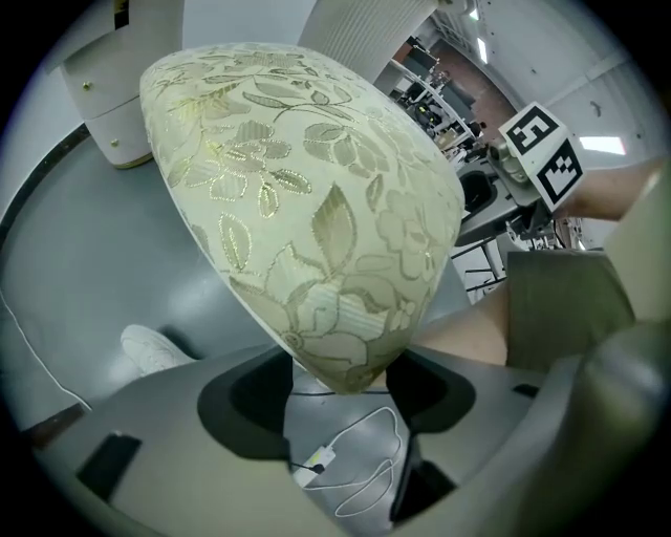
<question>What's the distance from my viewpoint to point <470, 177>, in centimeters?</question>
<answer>around 17.9 centimeters</answer>
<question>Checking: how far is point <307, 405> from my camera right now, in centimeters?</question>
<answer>around 39.2 centimeters</answer>
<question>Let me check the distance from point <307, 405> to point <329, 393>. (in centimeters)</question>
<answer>around 7.8 centimeters</answer>
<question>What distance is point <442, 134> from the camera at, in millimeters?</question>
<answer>around 2153 millimeters</answer>
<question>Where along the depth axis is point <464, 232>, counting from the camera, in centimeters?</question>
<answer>around 16.0 centimeters</answer>
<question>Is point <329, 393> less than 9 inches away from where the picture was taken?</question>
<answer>nope</answer>
